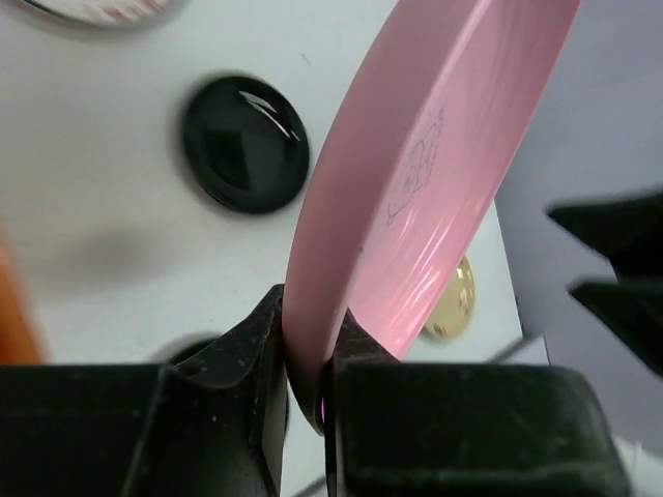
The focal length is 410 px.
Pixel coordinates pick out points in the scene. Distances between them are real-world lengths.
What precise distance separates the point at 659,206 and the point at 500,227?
1.731ft

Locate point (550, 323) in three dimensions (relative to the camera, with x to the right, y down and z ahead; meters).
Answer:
(0.439, 0.138, 0.781)

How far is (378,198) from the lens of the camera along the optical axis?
7.6 cm

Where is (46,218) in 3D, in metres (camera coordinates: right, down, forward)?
(-0.217, -0.026, 0.315)

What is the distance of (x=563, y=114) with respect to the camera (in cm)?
69.2

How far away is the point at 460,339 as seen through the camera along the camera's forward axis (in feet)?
2.087

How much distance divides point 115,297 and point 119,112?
16.4 centimetres

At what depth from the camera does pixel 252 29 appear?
45.7 cm

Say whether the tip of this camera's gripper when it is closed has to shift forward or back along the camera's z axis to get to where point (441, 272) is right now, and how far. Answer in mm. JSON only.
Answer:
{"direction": "forward", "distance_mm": 95}

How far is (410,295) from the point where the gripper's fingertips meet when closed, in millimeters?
100

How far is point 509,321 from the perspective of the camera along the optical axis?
2.414ft

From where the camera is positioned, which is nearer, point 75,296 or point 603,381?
point 75,296

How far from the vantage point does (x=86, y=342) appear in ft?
1.059

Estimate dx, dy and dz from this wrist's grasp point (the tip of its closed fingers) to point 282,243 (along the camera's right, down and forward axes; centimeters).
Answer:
(-4.0, -2.6, 30.0)

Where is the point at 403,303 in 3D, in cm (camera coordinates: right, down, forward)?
(4.5, 2.9, 22.8)

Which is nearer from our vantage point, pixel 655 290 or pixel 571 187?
pixel 655 290

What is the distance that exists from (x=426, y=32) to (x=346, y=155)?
2.7 centimetres

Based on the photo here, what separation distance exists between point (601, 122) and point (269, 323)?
2.480ft

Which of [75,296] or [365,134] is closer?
[365,134]

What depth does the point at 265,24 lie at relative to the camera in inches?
18.47

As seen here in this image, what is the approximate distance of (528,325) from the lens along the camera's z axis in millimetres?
811

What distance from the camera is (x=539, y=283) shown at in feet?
2.548

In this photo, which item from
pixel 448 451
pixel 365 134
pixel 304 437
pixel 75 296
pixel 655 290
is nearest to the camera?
pixel 448 451

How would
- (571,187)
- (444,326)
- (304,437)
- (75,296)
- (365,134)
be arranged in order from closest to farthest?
(365,134) < (75,296) < (304,437) < (444,326) < (571,187)

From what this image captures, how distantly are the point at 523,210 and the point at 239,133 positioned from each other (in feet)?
1.915

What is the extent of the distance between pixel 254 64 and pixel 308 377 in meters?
0.435

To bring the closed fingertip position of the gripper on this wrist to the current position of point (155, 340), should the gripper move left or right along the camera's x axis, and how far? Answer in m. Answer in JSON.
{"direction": "left", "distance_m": 0.142}
